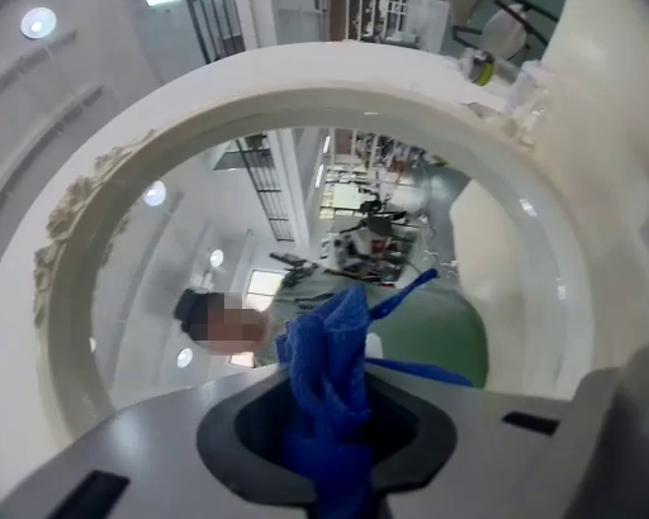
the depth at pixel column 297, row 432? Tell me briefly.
Around 7 centimetres.
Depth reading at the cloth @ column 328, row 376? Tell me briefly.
I'd estimate 8 centimetres.
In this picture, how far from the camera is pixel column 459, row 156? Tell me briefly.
The camera is 21 centimetres from pixel column 459, row 156.
